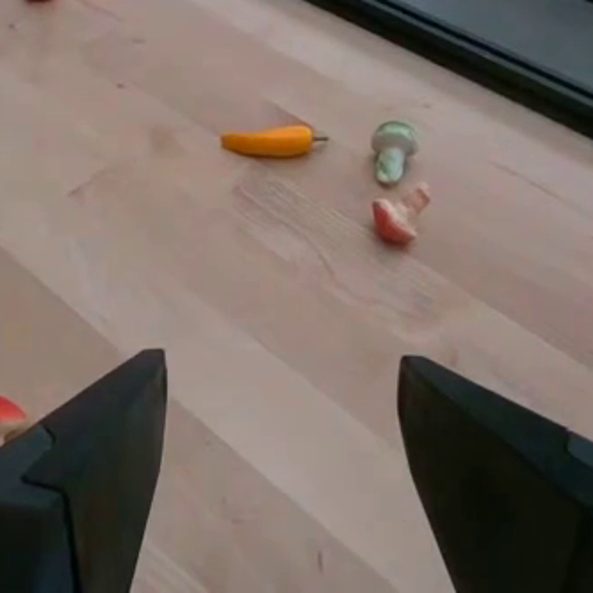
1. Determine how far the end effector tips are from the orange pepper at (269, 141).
About 25.2 cm
